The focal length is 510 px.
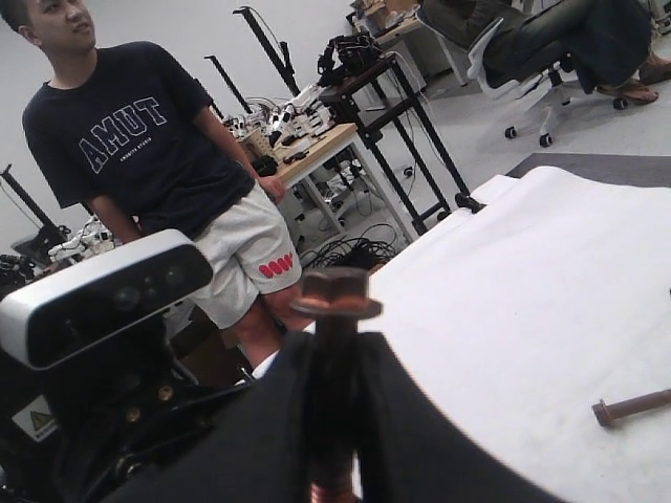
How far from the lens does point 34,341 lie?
0.171m

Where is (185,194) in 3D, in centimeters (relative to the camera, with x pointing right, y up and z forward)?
(-42.8, 9.7, 142.9)

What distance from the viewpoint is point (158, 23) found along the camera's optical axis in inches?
137.39

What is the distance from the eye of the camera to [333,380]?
10.7 centimetres

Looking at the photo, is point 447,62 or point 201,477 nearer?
point 201,477

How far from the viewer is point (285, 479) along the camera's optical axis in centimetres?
6.4

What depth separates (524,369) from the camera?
0.458 meters

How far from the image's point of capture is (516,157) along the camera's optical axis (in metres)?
2.605

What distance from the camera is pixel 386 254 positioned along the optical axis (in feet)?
7.348

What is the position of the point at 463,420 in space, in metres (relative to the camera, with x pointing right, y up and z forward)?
(0.109, -0.167, 0.447)

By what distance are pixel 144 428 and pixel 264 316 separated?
144.1cm

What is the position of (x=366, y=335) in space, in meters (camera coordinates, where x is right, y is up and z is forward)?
(0.006, -0.024, 0.113)

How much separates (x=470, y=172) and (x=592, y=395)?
8.090 ft

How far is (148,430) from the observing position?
17.6 centimetres

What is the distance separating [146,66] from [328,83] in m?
0.753

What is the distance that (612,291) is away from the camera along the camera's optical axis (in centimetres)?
47.8

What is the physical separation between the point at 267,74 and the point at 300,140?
2.071 meters

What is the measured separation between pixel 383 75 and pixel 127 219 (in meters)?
1.281

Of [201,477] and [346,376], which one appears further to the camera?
[346,376]

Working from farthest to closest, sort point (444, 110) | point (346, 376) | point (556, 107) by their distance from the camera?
point (444, 110), point (556, 107), point (346, 376)

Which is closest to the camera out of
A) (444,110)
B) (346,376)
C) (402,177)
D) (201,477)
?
(201,477)

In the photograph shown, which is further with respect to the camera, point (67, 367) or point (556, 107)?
point (556, 107)

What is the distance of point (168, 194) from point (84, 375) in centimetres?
130.9
